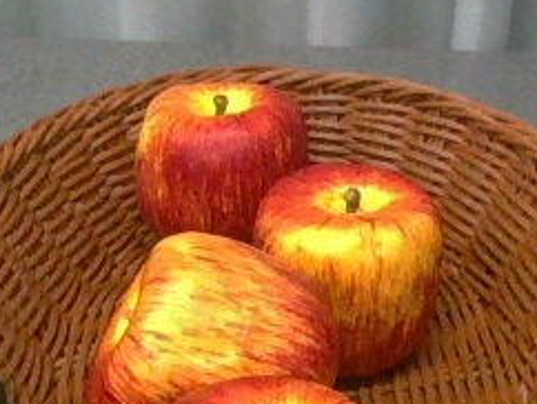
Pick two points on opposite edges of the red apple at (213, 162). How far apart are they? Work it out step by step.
Physical span ≈ 6.5 cm
Edge pixels: (136, 162), (307, 162)
Span in the image = 307 - 136 = 171 px
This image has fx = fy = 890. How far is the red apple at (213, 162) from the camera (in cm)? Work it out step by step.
Distance from the camera = focal length * physical span / span in the image = 890 * 6.5 / 171 = 33.8 cm
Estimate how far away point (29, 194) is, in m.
0.341
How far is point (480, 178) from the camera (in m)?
0.366
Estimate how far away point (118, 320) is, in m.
0.247
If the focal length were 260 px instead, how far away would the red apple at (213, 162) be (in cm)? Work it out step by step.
Distance from the camera = focal length * physical span / span in the image = 260 * 6.5 / 171 = 9.9 cm
